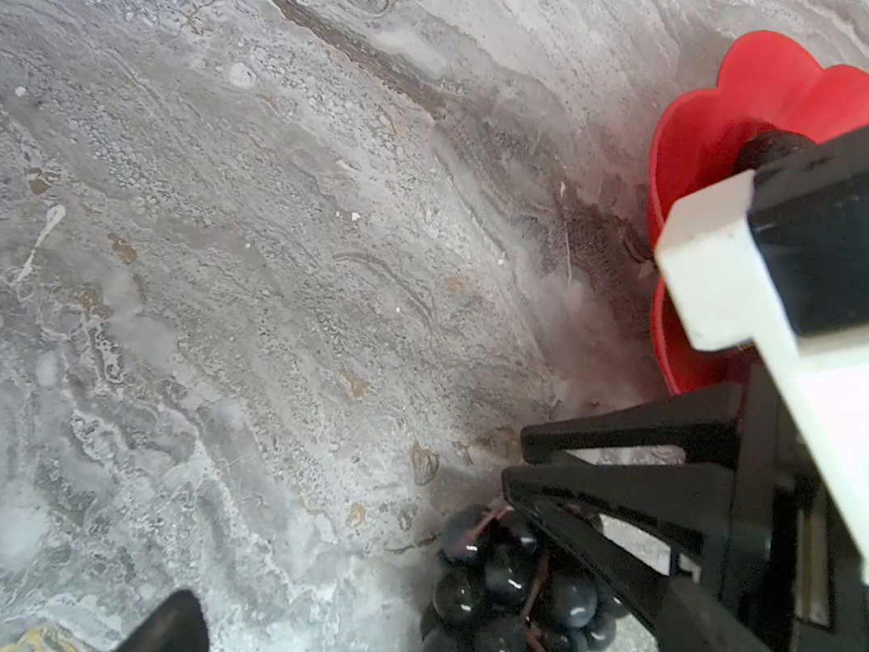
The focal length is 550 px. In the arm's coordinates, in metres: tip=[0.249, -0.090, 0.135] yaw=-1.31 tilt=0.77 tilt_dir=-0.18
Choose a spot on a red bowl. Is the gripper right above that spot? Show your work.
Red bowl: pixel (777, 88)
Spot straight below the gripper: (300, 517)
Error right in the image ≈ 0.229 m
Error up in the image ≈ 0.192 m
Image right, in the arm's axes = (cos(yaw), sin(yaw)) = (cos(-1.31), sin(-1.31)) = (0.258, -0.966)
Image up, in the arm's axes = (-sin(yaw), cos(yaw)) = (0.966, 0.258)
Move = error right × image right + error up × image up = 0.229 × (0.258, -0.966) + 0.192 × (0.966, 0.258) = (0.245, -0.172) m
Goal = tip + move = (0.249, -0.090) + (0.245, -0.172) = (0.494, -0.262) m
Distance to move = √(0.245² + (-0.172)²) = 0.299 m
Lined up (within 0.02 m)? 0.299 ≥ 0.02, so no
